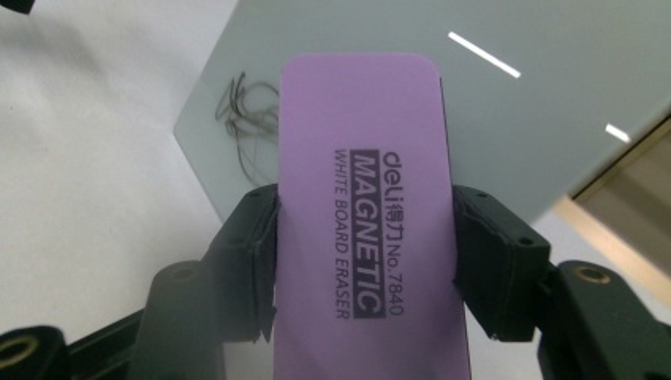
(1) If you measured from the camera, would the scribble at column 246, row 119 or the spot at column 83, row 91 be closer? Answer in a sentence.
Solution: In this photo, of the scribble at column 246, row 119 and the spot at column 83, row 91, the one closer to the camera is the scribble at column 246, row 119.
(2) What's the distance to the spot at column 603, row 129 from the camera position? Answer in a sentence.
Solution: The camera sees the spot at column 603, row 129 at a depth of 106mm.
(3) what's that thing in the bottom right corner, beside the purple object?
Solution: it's one of the gripper's black fingers.
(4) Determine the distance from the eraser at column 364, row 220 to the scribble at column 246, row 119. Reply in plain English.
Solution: Straight-line distance, the eraser at column 364, row 220 to the scribble at column 246, row 119: 153mm.
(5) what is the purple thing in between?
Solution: two black gripper fingers
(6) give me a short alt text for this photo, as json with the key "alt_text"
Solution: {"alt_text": "a black robot gripper holding a purple deli magnetic whiteboard eraser above a glossy board with a dark scribble on it"}
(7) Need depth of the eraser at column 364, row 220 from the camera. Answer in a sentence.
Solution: In camera coordinates, the eraser at column 364, row 220 has a depth of 81mm.
